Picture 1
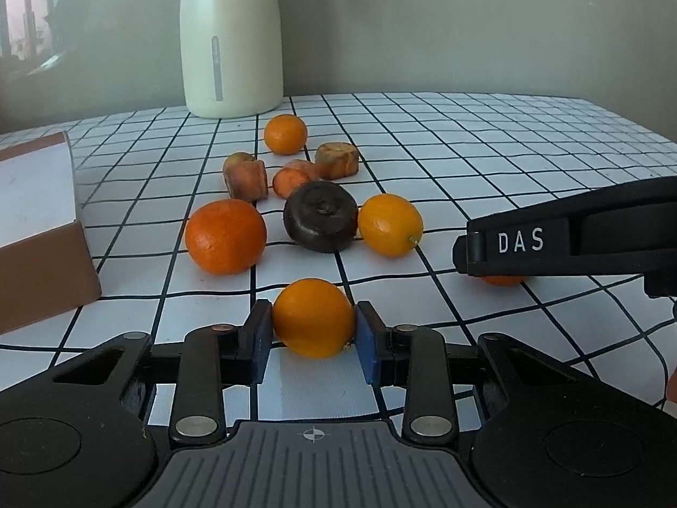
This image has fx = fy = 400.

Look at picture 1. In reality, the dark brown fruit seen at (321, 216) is 4.1 cm wide.
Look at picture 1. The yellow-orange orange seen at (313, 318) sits 13.5 cm from the camera.
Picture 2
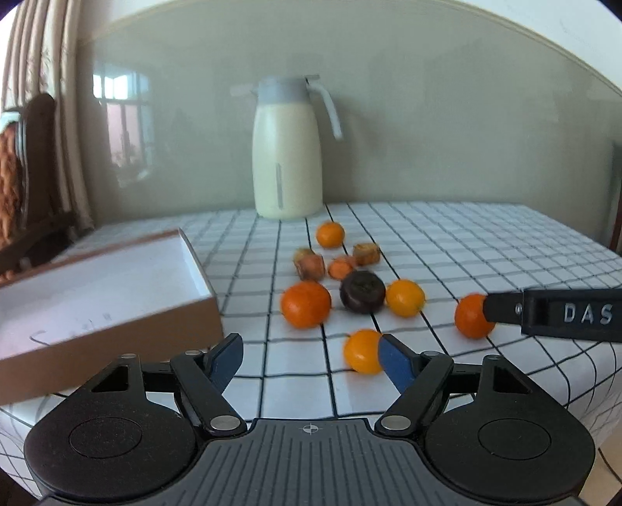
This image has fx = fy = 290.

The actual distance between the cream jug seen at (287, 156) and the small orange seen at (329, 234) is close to 18.4 cm.
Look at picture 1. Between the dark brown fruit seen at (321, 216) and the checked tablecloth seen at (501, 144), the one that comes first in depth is the dark brown fruit.
